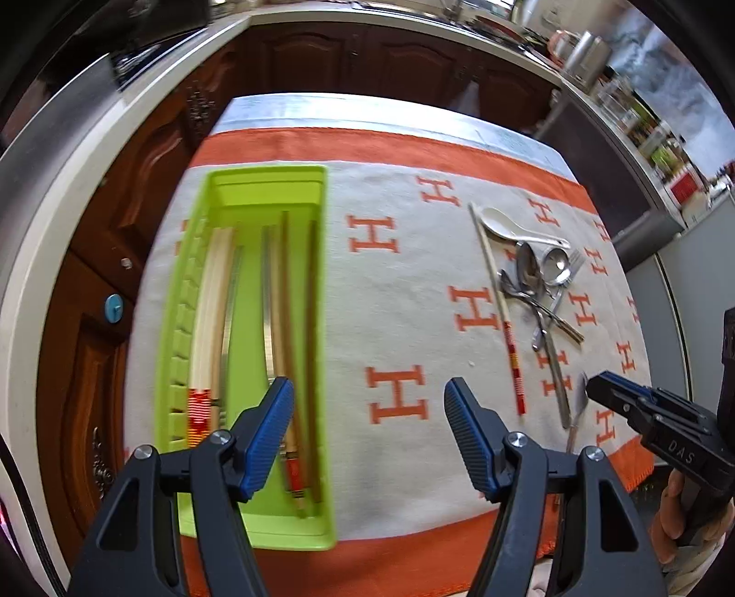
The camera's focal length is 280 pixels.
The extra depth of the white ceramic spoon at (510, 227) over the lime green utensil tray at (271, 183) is 0.056 metres.
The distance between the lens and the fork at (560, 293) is 0.276 metres.
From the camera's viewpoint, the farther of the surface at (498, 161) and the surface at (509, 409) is the surface at (498, 161).
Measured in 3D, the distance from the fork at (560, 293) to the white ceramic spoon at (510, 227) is 0.100 metres.
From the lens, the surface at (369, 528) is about 0.170 metres away.
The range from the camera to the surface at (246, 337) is 0.210 metres.
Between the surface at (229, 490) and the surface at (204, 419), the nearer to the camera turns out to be the surface at (229, 490).
